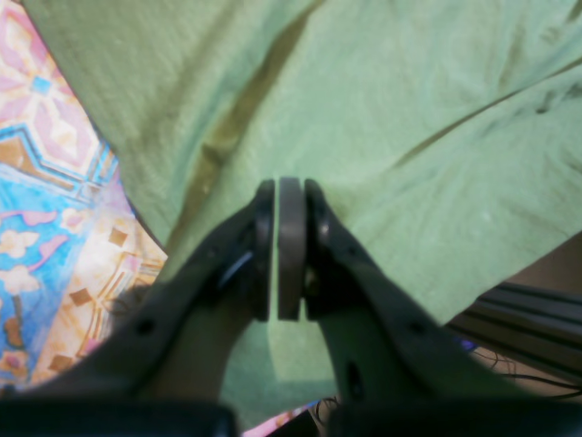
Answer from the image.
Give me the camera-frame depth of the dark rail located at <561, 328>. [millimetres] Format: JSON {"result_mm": 289}
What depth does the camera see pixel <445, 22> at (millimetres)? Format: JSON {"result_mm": 239}
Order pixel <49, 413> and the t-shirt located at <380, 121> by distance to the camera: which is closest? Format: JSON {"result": "pixel <49, 413>"}
